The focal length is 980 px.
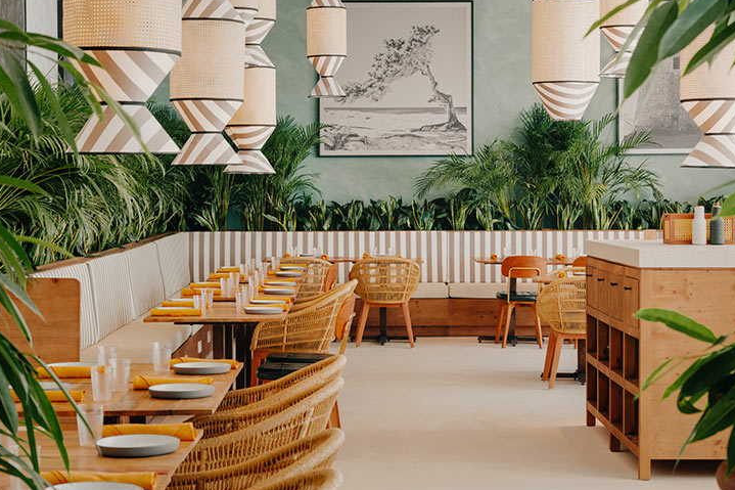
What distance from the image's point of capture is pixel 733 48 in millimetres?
5311

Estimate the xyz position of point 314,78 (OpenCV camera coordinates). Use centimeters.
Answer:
(-66, -208, 1212)

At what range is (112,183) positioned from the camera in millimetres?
5919

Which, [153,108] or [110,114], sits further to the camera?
[153,108]

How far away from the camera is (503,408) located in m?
6.99

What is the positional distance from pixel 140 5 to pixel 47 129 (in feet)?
7.15

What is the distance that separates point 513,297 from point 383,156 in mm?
3373

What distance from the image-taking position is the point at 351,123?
1214cm

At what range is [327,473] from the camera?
86.0 inches

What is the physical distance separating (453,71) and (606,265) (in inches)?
262

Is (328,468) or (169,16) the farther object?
(169,16)

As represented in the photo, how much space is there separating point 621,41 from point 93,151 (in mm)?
4913

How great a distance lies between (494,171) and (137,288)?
508cm

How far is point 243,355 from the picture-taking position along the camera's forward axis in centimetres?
637

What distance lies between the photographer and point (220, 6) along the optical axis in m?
5.27

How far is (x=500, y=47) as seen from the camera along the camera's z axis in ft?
39.9

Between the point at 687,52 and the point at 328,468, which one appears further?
the point at 687,52

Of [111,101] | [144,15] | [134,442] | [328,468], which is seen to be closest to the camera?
[111,101]

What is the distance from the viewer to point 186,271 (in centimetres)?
1081

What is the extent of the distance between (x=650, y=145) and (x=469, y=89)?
2335 millimetres

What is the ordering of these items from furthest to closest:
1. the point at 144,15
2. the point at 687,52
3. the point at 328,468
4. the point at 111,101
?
the point at 687,52 → the point at 144,15 → the point at 328,468 → the point at 111,101

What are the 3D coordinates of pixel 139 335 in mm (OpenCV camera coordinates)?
(-1629, 643, 6951)

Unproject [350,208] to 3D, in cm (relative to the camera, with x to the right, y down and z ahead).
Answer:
(-21, -44, 1170)
